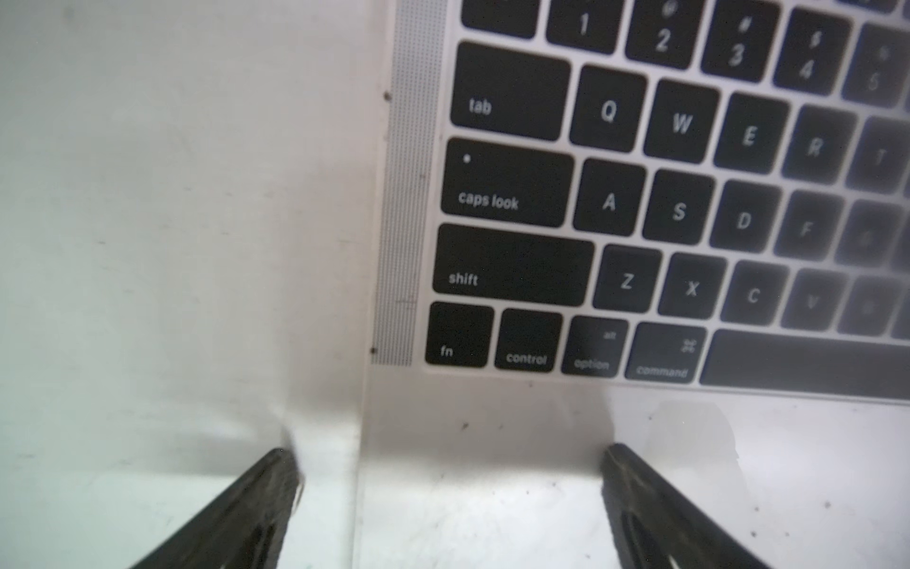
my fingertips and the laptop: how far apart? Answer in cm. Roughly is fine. 8cm
